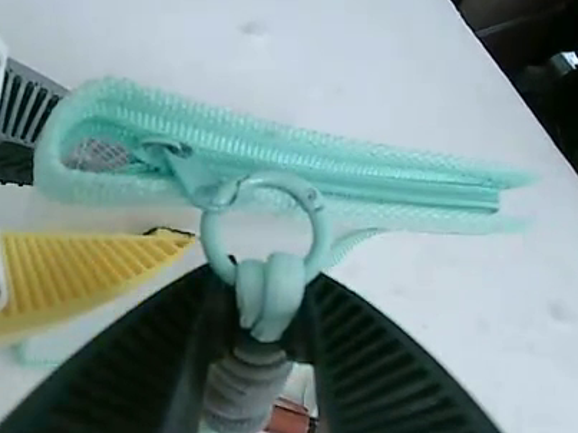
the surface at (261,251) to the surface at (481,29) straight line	108.3 cm.
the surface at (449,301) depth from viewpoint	39.4 cm.
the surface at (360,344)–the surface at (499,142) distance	40.0 cm.
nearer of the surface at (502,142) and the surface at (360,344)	The surface at (360,344).
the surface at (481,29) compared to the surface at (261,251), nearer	The surface at (261,251).
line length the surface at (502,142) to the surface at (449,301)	14.7 cm.
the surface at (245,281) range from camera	13.0 cm.
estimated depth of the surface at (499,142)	47.5 cm.
